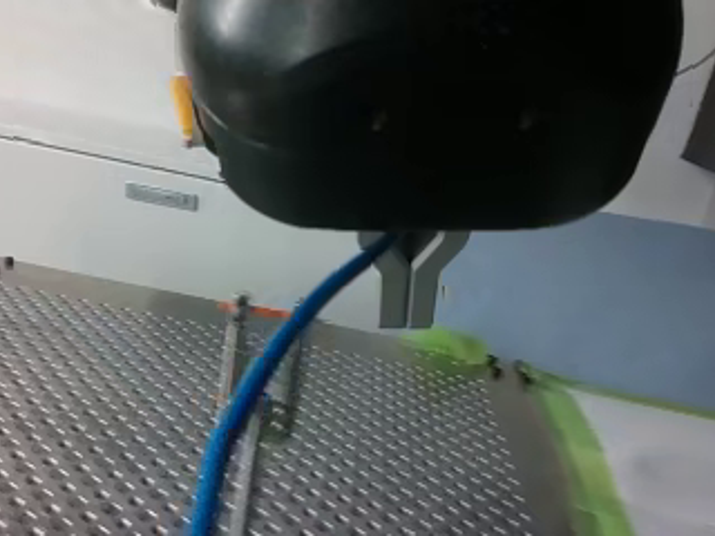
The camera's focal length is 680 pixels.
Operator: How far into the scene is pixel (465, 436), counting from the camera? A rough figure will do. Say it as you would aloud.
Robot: Five hundred thirty-five millimetres.
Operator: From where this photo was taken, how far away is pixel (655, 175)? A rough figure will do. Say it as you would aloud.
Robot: One thousand three hundred six millimetres.
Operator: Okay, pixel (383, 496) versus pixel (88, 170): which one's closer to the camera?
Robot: Pixel (383, 496).
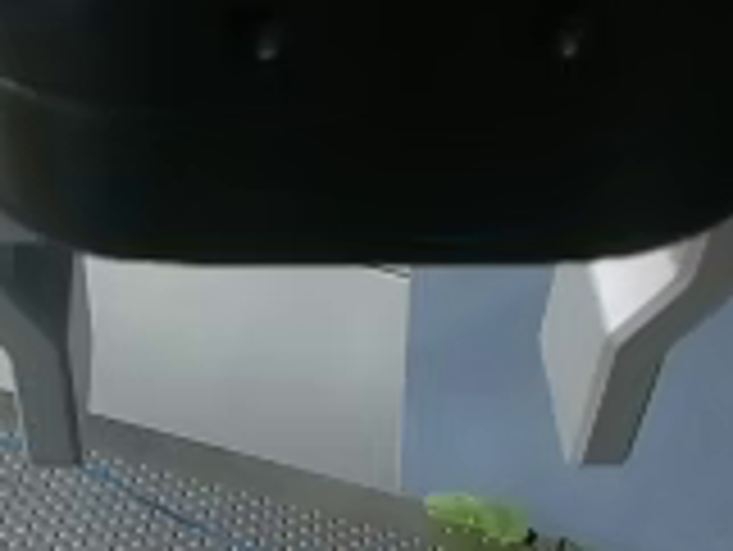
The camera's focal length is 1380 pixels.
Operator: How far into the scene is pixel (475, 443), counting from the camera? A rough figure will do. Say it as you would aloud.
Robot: One thousand two hundred sixty-one millimetres.
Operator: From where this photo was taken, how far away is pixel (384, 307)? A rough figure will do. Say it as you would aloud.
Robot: One thousand five hundred sixty-five millimetres.
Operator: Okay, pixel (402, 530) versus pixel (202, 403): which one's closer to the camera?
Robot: Pixel (402, 530).
